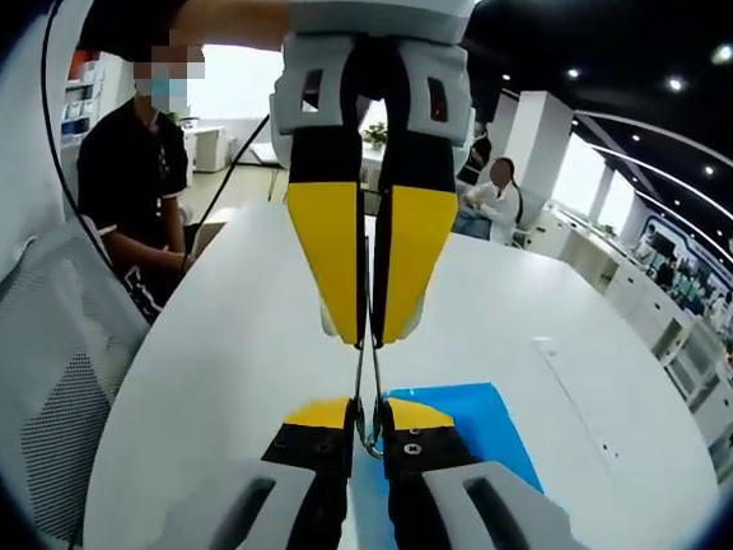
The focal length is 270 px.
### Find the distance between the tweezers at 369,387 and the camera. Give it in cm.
I'd estimate 27.0 centimeters.

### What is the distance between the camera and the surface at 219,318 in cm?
Maybe 29.8 centimeters.

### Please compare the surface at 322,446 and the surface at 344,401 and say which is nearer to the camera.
The surface at 322,446, by the look of it.

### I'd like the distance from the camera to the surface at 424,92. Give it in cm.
Around 8.4 centimeters.

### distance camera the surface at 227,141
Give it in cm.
Roughly 353.6 centimeters.

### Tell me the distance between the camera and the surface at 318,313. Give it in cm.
35.3 centimeters or so.

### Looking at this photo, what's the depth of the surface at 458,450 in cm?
Roughly 6.5 centimeters.

